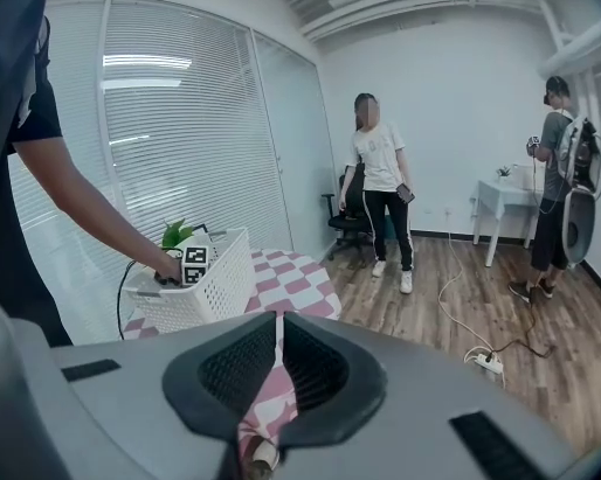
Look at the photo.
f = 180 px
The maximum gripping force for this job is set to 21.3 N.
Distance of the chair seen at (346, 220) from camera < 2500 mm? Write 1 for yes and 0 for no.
1
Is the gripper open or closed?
It appears nearly closed, with a narrow gap.
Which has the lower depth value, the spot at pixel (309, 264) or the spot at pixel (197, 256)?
The spot at pixel (197, 256).
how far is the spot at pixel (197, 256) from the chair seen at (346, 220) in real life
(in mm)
About 1726 mm.
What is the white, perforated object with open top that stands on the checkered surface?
A plastic basket.
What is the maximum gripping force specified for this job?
The maximum gripping force is set to 21.3 N.
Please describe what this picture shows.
The picture shows a wide-angle view from a gripper in a room with a wood-look floor, where one person reaches into a white basket on a checkered surface while two other people stand farther back.
